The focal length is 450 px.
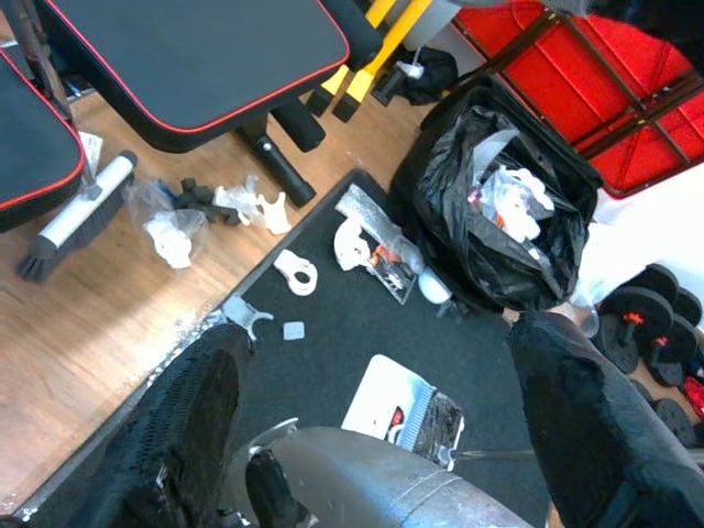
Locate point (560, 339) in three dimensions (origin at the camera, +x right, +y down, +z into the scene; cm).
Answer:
(3.9, 1.5, 8.5)

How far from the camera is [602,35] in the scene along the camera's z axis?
1.100 m

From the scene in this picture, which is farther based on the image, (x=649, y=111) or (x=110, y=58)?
(x=649, y=111)

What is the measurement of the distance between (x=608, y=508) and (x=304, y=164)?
985 millimetres

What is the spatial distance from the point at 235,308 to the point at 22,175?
512 millimetres

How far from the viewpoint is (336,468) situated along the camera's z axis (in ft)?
1.200

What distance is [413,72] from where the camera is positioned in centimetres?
125.5

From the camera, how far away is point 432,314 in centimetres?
104.6

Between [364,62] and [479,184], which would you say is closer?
[364,62]

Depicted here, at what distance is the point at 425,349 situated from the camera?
996 mm

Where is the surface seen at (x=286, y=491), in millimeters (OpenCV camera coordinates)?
(-68, 221, 429)

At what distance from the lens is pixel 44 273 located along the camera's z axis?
66.0 cm

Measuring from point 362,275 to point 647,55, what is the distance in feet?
2.921

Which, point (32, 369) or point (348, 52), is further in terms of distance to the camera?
point (32, 369)

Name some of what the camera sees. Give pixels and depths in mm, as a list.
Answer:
- printed packet (400,410): 900 mm
- black bin bag (495,216): 1042 mm
- crumpled wrapper (381,235): 1024 mm
- dark mat (329,363): 857 mm
- wooden floor (99,318): 681 mm

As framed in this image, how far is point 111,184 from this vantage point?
2.206 ft

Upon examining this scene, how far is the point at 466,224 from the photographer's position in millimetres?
919

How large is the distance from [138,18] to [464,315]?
0.900 m
